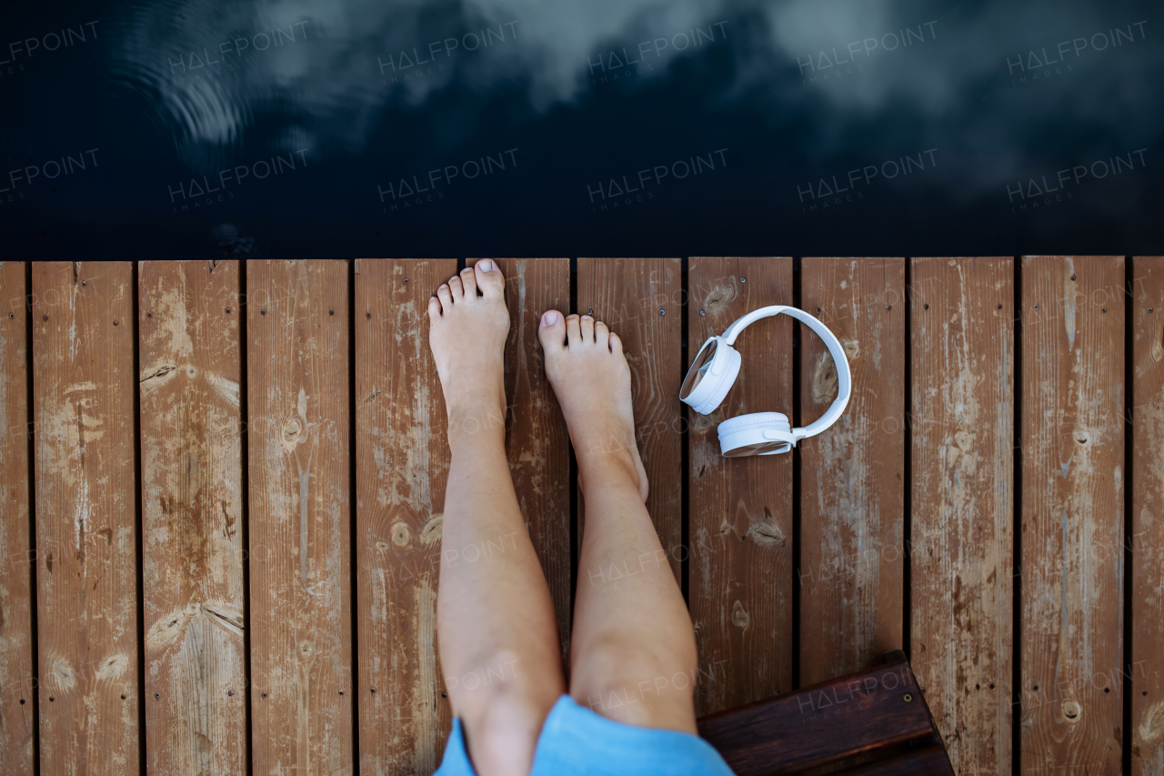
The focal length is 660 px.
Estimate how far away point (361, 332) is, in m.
0.764
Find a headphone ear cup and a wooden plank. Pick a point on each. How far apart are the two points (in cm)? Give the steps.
Headphone ear cup: pixel (756, 435), depth ~ 71.1 cm
Wooden plank: pixel (1073, 511), depth ~ 76.9 cm
Offset across the image ~ 39.7 cm
Depth offset = 76.9 - 71.1 = 5.8 cm
Distance = sqrt(offset across the image**2 + depth offset**2) = sqrt(39.7**2 + 5.8**2) = 40.1 cm
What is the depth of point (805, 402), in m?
0.768
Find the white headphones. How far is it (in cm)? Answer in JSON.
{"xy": [757, 424], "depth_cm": 71.3}
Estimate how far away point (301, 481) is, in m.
0.760
